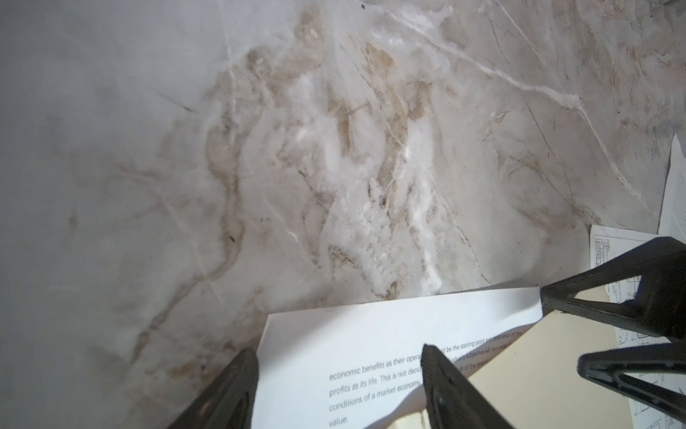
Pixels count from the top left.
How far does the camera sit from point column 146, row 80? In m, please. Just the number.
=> 0.089
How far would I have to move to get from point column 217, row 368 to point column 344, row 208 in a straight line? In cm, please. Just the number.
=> 8.1
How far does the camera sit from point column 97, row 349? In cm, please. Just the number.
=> 7.9
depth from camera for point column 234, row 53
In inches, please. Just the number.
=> 4.0
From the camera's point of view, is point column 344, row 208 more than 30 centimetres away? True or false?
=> false
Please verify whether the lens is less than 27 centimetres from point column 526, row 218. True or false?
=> true
